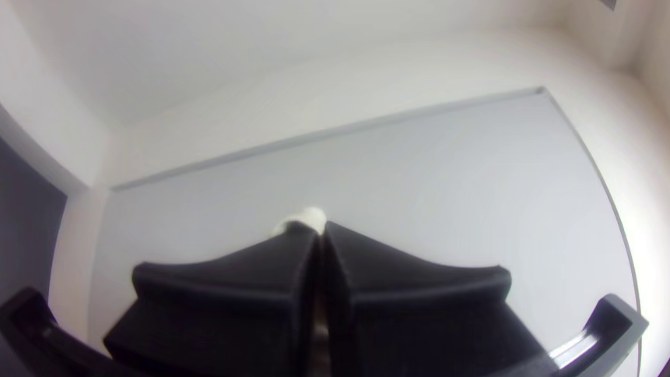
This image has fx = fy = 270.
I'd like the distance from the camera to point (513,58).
79.0 cm
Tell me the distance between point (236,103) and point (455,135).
74.9 cm
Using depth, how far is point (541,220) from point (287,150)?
75.1 cm
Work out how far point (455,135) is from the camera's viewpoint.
70.6 cm
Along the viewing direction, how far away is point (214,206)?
72.4 cm
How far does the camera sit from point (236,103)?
88.9 cm
